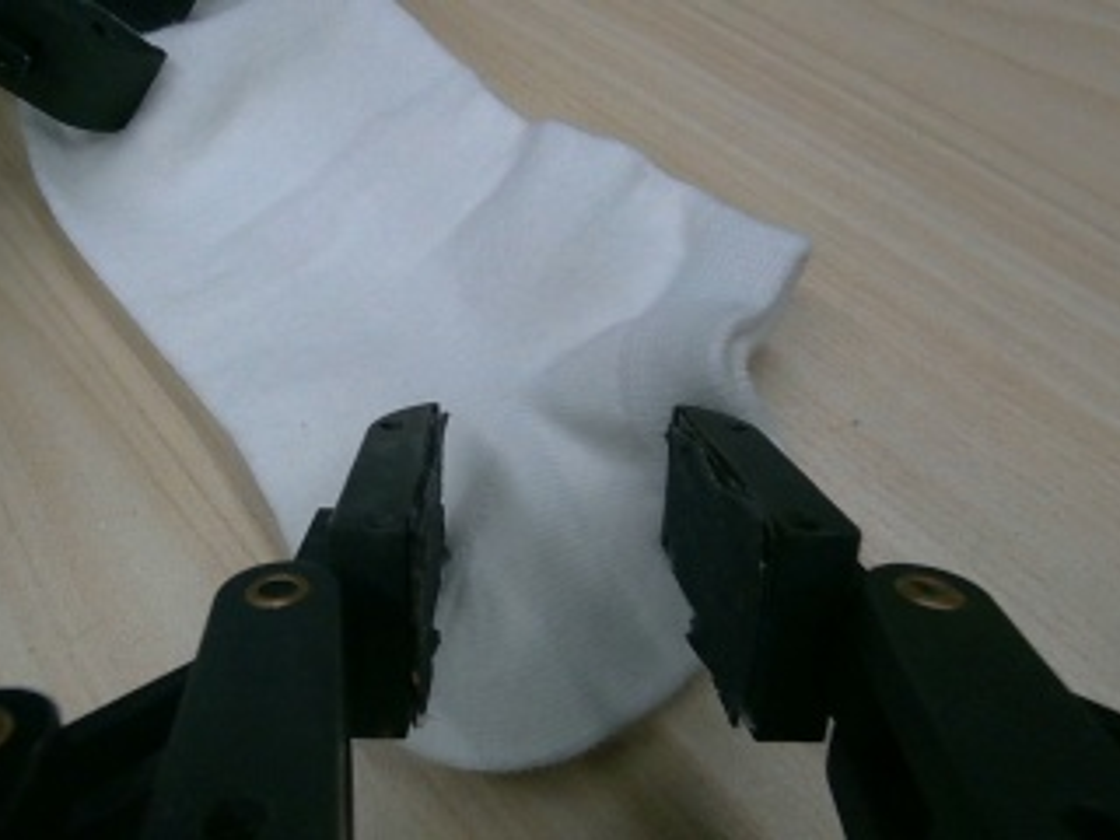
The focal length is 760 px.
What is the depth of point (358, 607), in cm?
7.1
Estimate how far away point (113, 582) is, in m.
0.122
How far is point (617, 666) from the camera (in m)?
0.090
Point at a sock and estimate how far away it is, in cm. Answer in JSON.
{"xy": [372, 250], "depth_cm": 13.3}
